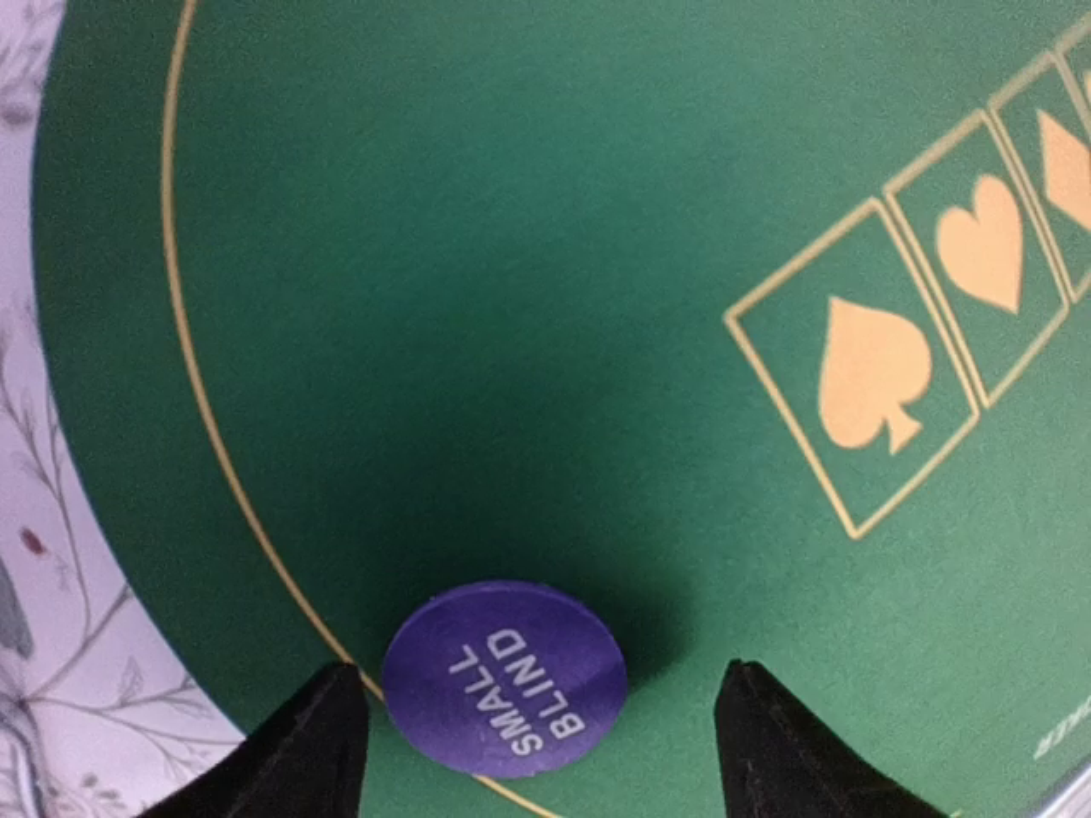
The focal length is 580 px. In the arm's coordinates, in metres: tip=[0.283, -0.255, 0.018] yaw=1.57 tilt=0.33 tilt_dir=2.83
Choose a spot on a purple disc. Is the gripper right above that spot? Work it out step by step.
Purple disc: pixel (505, 679)
Going straight down, the gripper lands at: (539, 675)
Error right in the image ≈ -0.006 m
Error up in the image ≈ 0.000 m
Image right, in the arm's axes = (cos(yaw), sin(yaw)) = (cos(1.57), sin(1.57)) = (0.001, 1.000)
Image up, in the arm's axes = (-sin(yaw), cos(yaw)) = (-1.000, 0.001)
Move = error right * image right + error up * image up = -0.006 * (0.001, 1.000) + 0.000 * (-1.000, 0.001) = (0.000, -0.006) m
Target = tip + move = (0.283, -0.255) + (0.000, -0.006) = (0.283, -0.261) m
Distance to move = sqrt(0.000^2 + (-0.006)^2) = 0.006 m
Lined up (within 0.02 m)? 0.006 < 0.02, so yes
